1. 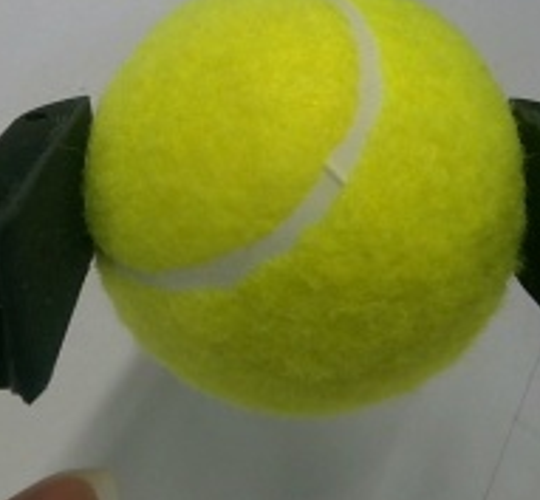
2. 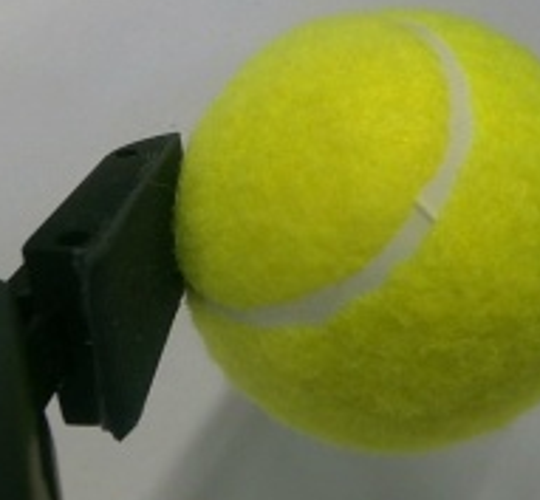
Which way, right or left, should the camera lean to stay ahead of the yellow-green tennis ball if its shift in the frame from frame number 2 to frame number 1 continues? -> left
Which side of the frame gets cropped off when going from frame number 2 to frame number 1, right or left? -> left
